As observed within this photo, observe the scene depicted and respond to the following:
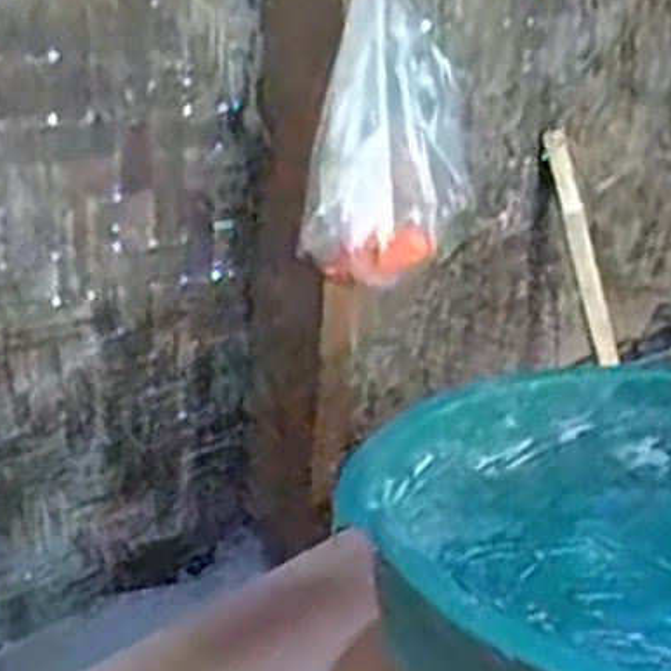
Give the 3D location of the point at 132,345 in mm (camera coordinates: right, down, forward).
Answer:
(-185, 11, 1095)

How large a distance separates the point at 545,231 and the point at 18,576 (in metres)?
0.796

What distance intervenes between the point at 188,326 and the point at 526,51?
54.7 centimetres

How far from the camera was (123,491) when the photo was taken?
1.118 metres

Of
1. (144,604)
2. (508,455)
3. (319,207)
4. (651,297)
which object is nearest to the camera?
(508,455)

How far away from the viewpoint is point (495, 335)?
149.8 cm

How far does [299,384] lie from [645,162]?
0.711m

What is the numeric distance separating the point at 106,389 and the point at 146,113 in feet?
0.805

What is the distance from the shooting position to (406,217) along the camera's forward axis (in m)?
1.063

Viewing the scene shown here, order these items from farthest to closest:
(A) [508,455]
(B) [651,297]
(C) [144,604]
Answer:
(B) [651,297]
(C) [144,604]
(A) [508,455]

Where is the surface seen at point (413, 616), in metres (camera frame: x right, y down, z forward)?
(0.044, 0.160, 0.653)

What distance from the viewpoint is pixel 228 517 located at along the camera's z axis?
1.194 metres

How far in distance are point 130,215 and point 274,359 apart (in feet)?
0.705

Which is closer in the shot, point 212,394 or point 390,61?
point 390,61

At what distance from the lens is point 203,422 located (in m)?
1.166

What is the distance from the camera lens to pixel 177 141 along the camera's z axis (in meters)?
1.068

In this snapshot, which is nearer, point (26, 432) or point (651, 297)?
point (26, 432)

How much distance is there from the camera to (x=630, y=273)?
1.752 m

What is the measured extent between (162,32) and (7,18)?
0.146 m

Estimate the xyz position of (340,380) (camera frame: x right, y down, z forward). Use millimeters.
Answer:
(6, 49, 1266)

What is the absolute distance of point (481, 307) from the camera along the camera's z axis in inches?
57.73

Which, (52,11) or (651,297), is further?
(651,297)

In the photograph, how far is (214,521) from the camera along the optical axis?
1188 millimetres
